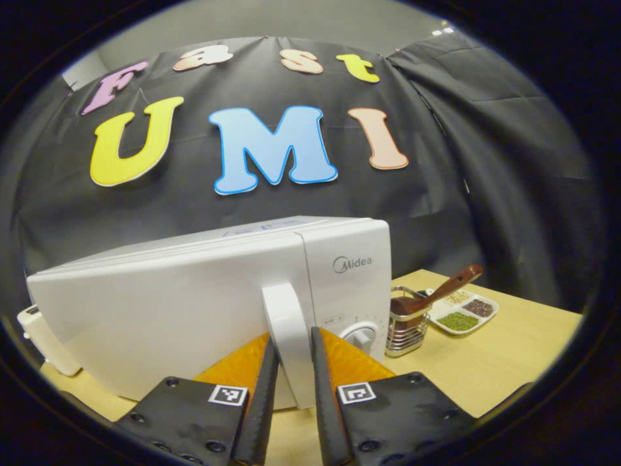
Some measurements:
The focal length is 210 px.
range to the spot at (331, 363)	91mm
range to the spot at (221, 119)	504mm
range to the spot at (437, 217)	701mm
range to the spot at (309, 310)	155mm
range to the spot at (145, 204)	431mm
